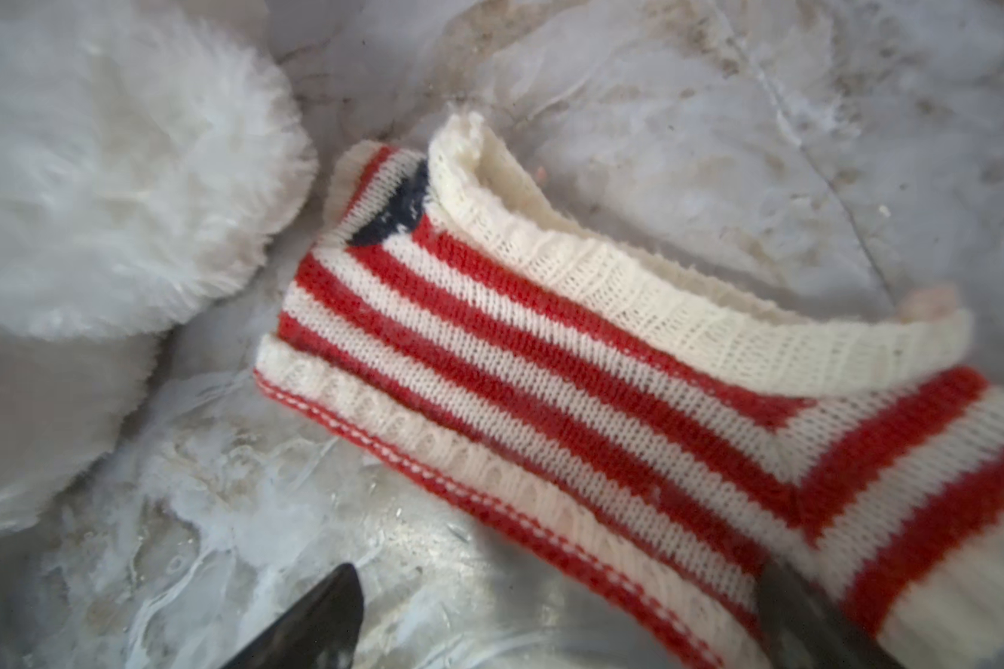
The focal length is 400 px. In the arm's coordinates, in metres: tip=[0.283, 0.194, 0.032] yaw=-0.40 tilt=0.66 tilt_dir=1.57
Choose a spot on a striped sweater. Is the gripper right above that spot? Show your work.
Striped sweater: pixel (672, 431)
Spot straight below the gripper: (556, 583)
Offset right in the image ~ 0.027 m
Offset up in the image ~ 0.033 m
Image right, in the arm's axes = (cos(yaw), sin(yaw)) = (cos(-0.40), sin(-0.40)) = (0.921, -0.389)
Image up, in the arm's axes = (-sin(yaw), cos(yaw)) = (0.389, 0.921)
Move = offset right * image right + offset up * image up = 0.027 * (0.921, -0.389) + 0.033 * (0.389, 0.921) = (0.038, 0.020) m
New position = tip + move = (0.283, 0.194) + (0.038, 0.020) = (0.321, 0.214) m
Distance to move = sqrt(0.038**2 + 0.020**2) = 0.043 m
Lined up (within 0.02 m)? 0.043 >= 0.02, so no
